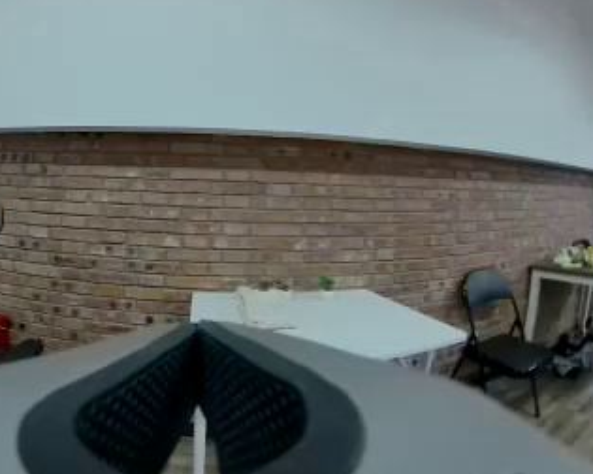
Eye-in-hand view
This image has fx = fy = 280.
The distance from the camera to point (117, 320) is 105.7 cm.
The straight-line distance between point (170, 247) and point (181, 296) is 21.5 cm.
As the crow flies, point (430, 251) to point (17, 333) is 204.7 cm.
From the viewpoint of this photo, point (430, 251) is 150.5 cm away.
